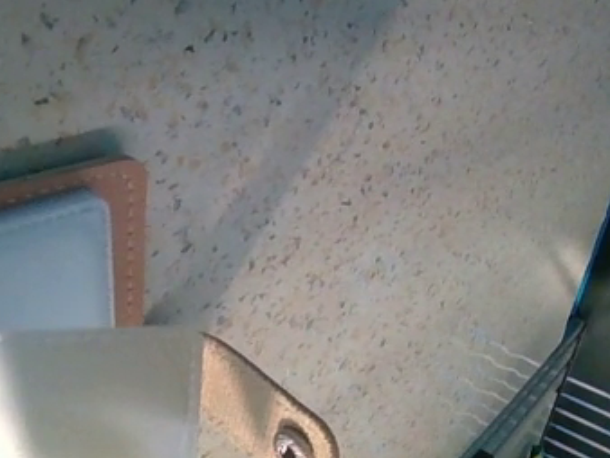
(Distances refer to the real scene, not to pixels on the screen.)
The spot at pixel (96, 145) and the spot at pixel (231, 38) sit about 3.7 centimeters from each other.
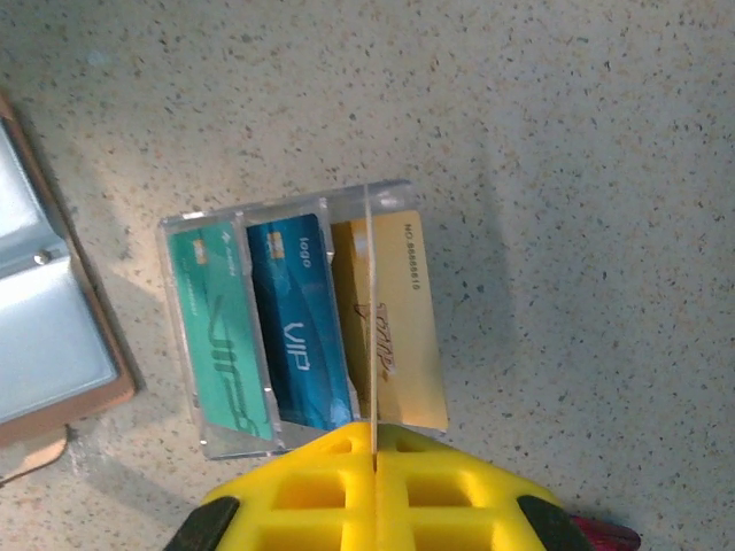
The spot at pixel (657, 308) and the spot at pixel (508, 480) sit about 22.9 centimeters from each other.
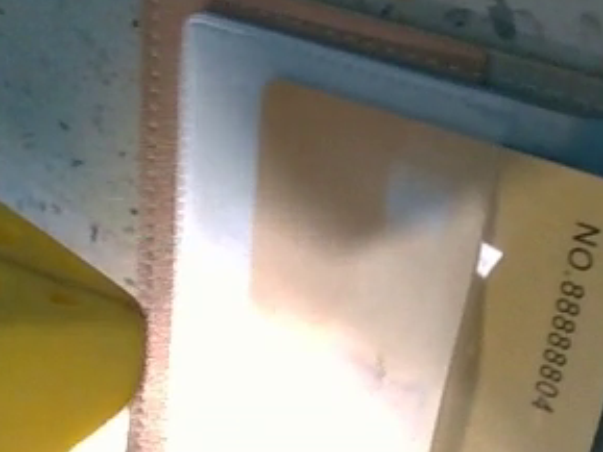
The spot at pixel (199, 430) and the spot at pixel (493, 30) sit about 9.2 centimeters from each other.
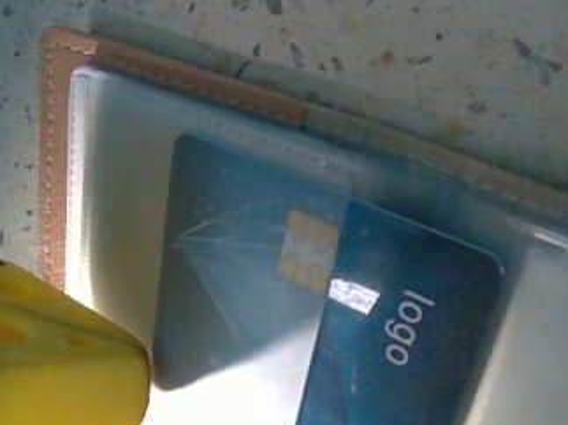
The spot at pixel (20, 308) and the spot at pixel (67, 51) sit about 5.1 centimeters from each other.
